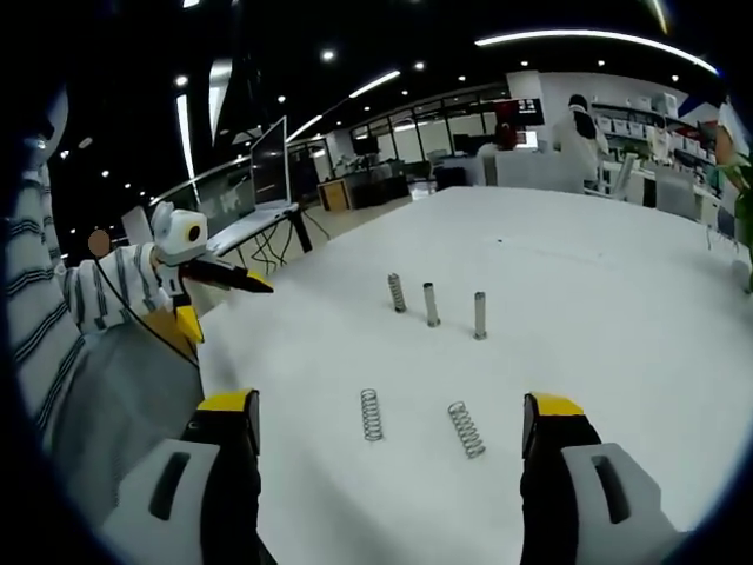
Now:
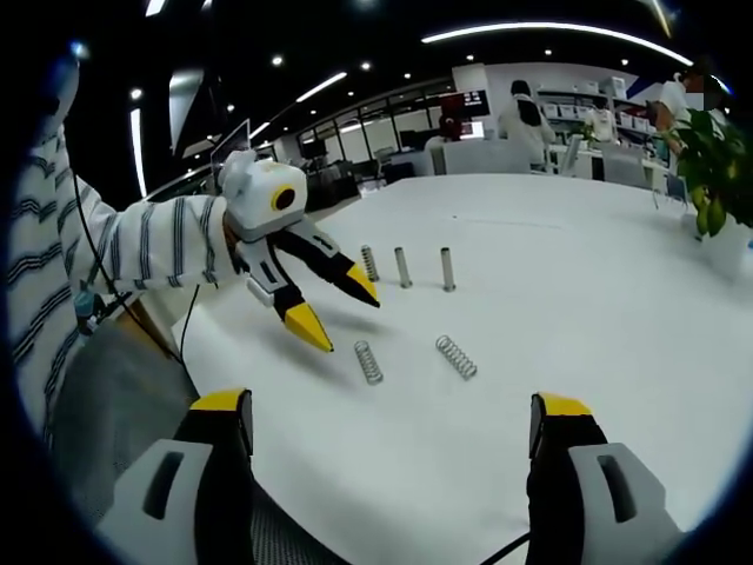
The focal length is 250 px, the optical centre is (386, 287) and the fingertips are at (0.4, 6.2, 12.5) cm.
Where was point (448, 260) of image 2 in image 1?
[482, 306]
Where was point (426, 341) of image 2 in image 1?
[440, 401]
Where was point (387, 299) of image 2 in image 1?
[409, 340]
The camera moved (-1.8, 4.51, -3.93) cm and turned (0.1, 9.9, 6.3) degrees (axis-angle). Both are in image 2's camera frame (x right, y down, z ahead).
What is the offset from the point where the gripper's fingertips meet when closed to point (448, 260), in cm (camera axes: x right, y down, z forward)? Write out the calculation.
In image 1: (482, 306)
Lens distortion: small
Corrected for the turn = (482, 306) rotated by (-0.1, -9.9, -6.3) degrees = (437, 298)
Disparity in y = 298 - 260 = 38 px
Pixels from centre = 298 - 287 = 11 px
Depth = (focal length · move down - pixels from centre · move ahead) / disparity = (250 · 4.51 - 11 · (-3.93)) / 38 = (1127.5 - (-43.23)) / 38 = 1170.73 / 38 = 30.8 cm
Right of the camera ≈ 7.9 cm
Down from the camera ≈ -3.4 cm
Offset = (right, down, depth) - fingertips = (7.9, -3.4, 30.8) - (0.4, 6.2, 12.5) = (7.5, -9.6, 18.3) cm
If I closed now, would that point be between the fingertips? no
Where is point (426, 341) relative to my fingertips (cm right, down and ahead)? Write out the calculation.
In image 1: (440, 401)
Lens distortion: too large to triangulate
Estimated depth ≈ 25.8 cm
Right of the camera = (x - centre x) · depth / focal length = (426 - 386) · 25.8 / 250 = 4.1 cm
Down from the camera = (y - centre y) · depth / focal length = (341 - 287) · 25.8 / 250 = 5.6 cm
Offset = (right, down, depth) - fingertips = (4.1, 5.6, 25.8) - (0.4, 6.2, 12.5) = (3.7, -0.6, 13.3) cm
If I closed now, would that point be between the fingertips? no
